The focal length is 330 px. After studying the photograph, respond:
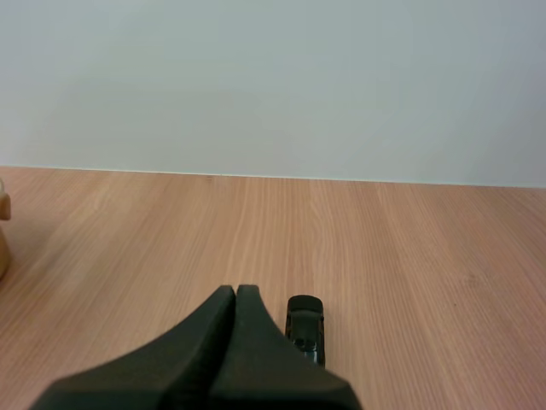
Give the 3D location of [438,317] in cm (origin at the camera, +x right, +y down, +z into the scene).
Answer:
(13.1, 8.7, 26.3)

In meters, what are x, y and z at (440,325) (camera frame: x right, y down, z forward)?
(0.130, 0.092, 0.258)

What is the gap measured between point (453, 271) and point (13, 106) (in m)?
0.528

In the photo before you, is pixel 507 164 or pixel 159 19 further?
pixel 507 164

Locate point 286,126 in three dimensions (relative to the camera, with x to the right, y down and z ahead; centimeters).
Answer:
(1.3, -9.8, 39.6)

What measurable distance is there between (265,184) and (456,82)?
9.64 inches

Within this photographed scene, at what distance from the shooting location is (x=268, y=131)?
40.1 cm

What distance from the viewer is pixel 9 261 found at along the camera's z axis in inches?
11.87

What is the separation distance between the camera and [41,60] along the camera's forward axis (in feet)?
1.201

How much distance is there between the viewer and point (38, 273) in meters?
0.295

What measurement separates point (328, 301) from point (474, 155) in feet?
0.914

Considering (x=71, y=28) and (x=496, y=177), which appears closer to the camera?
(x=71, y=28)

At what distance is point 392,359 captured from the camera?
0.234 m

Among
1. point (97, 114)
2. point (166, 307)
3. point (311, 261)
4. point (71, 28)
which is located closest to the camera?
point (166, 307)

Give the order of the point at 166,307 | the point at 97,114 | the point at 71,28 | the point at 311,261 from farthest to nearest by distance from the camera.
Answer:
the point at 97,114, the point at 71,28, the point at 311,261, the point at 166,307

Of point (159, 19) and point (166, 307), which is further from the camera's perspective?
point (159, 19)

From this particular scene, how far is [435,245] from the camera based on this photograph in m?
0.333

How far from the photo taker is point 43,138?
425 millimetres

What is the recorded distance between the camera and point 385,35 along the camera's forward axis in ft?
1.100

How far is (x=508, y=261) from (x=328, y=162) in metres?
0.218

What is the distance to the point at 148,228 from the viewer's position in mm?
349

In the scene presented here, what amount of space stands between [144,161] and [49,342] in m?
0.253

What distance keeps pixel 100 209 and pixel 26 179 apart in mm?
139
